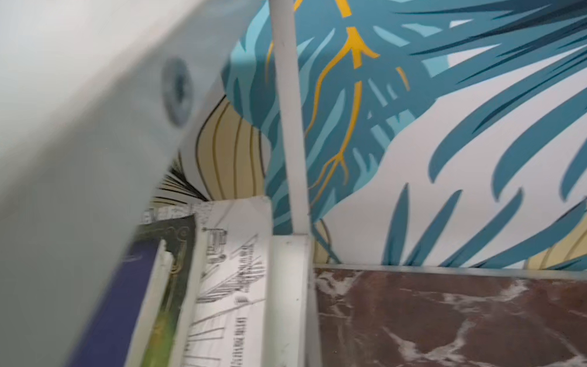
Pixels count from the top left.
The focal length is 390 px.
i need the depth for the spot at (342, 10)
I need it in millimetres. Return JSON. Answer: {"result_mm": 363}
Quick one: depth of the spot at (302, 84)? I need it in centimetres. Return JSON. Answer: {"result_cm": 40.0}
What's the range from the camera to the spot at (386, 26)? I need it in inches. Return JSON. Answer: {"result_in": 14.5}
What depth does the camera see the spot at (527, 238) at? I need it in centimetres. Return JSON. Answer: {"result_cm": 47.4}
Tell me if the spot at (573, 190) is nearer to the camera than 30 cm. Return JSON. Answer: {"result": false}
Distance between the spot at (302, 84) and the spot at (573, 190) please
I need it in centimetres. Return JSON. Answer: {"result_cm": 29.6}
